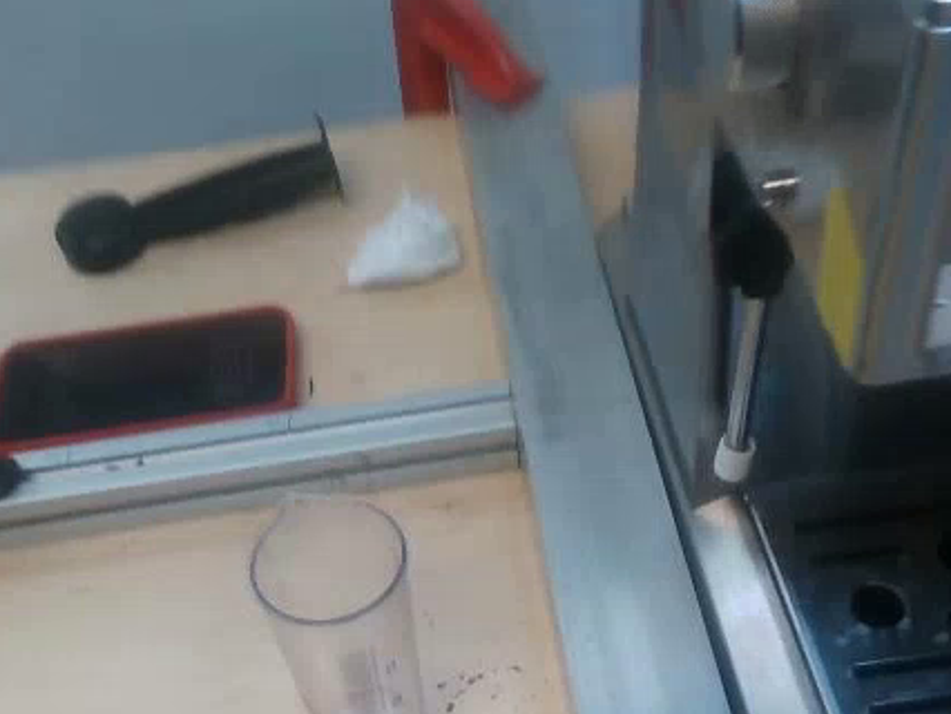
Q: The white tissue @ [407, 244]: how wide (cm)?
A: About 5.4 centimetres, judging by the image.
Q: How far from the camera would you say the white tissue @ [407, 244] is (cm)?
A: Roughly 69.0 centimetres from the viewpoint.
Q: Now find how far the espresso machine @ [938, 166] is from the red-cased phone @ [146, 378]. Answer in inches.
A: That's roughly 17.8 inches.
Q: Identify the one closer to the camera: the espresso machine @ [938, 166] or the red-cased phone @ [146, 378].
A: I'd say the espresso machine.
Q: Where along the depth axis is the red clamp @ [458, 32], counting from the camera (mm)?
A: Maybe 741 millimetres.
